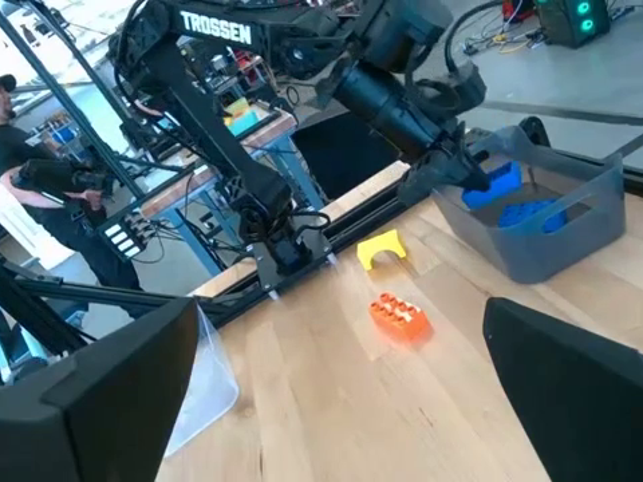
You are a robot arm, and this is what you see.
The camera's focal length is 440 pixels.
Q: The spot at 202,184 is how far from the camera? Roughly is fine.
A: around 185 centimeters
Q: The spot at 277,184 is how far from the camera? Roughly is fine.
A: around 65 centimeters
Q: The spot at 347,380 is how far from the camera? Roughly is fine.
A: around 46 centimeters
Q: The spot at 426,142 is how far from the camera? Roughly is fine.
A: around 46 centimeters
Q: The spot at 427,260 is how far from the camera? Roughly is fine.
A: around 56 centimeters
